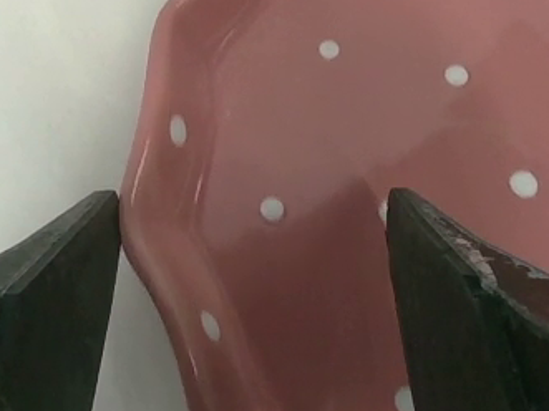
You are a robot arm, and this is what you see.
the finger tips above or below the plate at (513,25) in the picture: below
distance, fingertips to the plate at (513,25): 8.5 cm
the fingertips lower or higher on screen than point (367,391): higher
